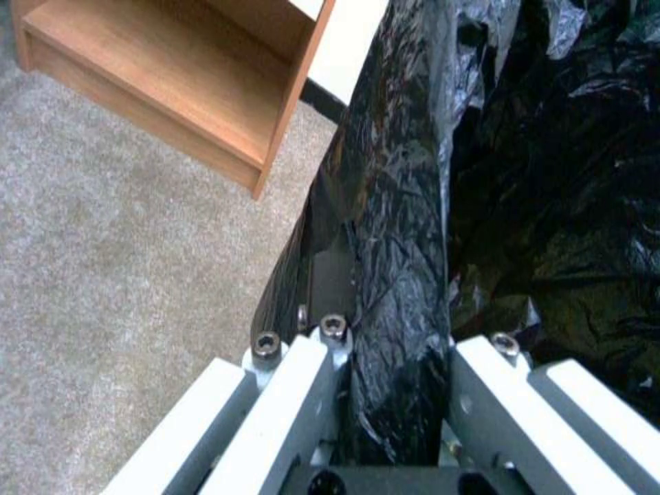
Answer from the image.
- Depth to the spot at pixel x=533, y=105, please. Reply in plain English.
- The depth is 18.2 cm.
- Figure out whether the spot at pixel x=208, y=317 or the spot at pixel x=586, y=179 is nearer the camera. Reply in plain English.
- The spot at pixel x=586, y=179 is in front.
- Work out which of the spot at pixel x=598, y=97 and the spot at pixel x=271, y=414 is closer to the camera. Reply in plain English.
- Going with the spot at pixel x=271, y=414.
- camera to the spot at pixel x=102, y=69 distance pls
Reply in plain English.
- Maybe 50.7 cm.
- Estimate the distance between the camera and the spot at pixel x=93, y=317. Reply in plain English.
- Around 41.2 cm.
- Calculate the distance from the spot at pixel x=598, y=97 to the spot at pixel x=102, y=69. Reply in plain English.
- Estimated: 60.6 cm.
